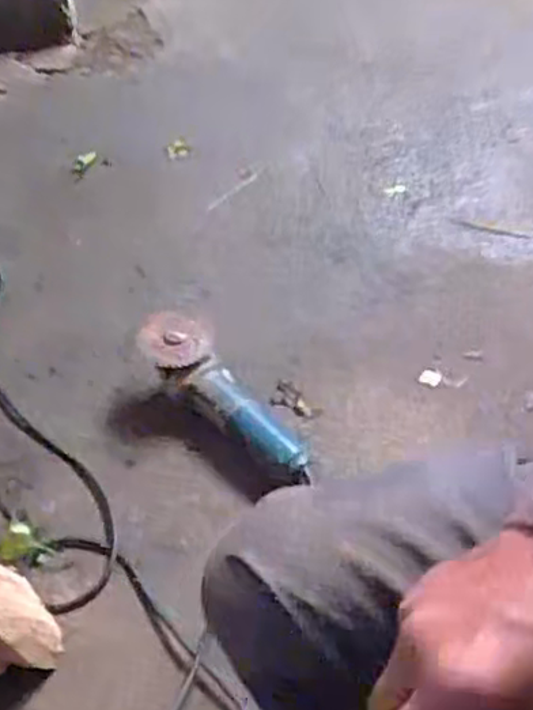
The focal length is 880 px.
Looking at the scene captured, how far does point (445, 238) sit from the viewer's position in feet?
4.533

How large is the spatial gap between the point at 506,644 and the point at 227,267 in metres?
1.074

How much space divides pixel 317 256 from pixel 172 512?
51.5 centimetres

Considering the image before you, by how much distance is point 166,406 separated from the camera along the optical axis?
1.106 m

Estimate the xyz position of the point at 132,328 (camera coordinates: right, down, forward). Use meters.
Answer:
(-0.194, -0.039, 1.270)

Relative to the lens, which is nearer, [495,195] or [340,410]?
[340,410]

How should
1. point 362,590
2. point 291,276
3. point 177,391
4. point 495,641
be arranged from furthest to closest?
point 291,276 → point 177,391 → point 362,590 → point 495,641

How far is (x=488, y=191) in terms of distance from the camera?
4.844ft

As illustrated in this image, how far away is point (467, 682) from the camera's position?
306mm

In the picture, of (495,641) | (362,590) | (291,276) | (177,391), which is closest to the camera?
(495,641)

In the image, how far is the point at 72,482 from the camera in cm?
107.8

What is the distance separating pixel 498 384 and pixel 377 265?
0.293m

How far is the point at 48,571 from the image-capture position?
0.990 metres

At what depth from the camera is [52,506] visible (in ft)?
3.457

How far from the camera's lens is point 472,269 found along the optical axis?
52.70 inches

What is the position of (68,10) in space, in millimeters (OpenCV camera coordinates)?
(-396, -689, 1731)

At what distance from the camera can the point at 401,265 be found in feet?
4.455

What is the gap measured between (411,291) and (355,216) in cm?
20.0

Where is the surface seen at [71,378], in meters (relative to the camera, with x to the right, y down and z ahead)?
(-0.274, 0.033, 1.228)

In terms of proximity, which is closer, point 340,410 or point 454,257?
point 340,410

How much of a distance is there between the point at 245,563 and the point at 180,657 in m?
0.494

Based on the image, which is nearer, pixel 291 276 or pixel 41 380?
pixel 41 380

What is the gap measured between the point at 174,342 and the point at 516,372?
450 mm
